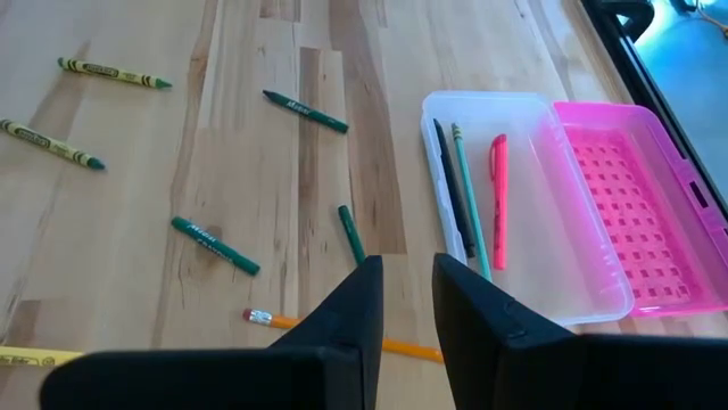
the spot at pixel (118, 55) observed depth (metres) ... 0.34
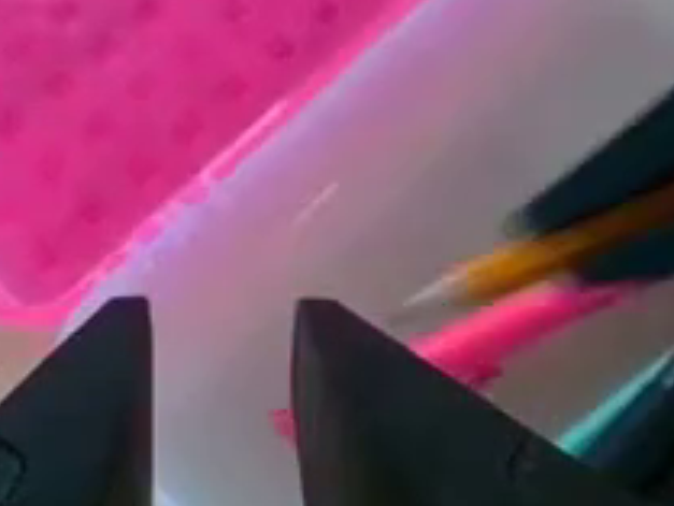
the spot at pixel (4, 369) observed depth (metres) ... 0.25
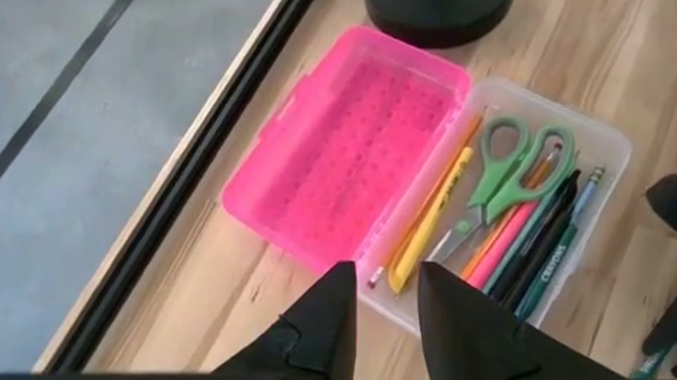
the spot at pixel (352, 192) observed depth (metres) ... 0.41
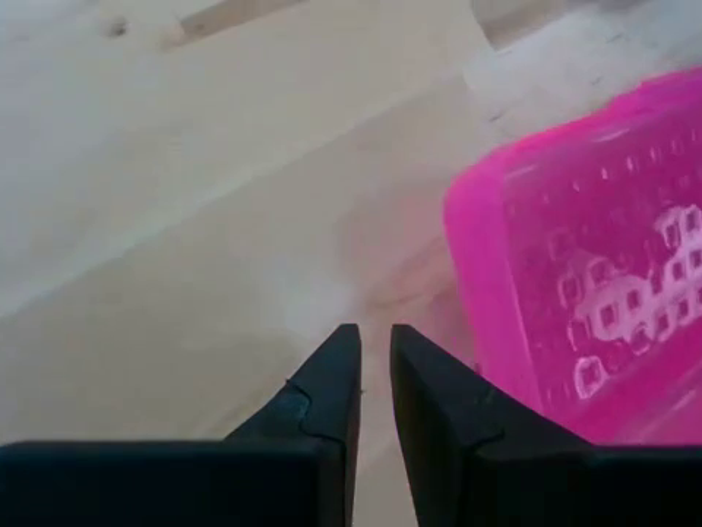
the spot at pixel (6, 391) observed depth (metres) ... 0.11
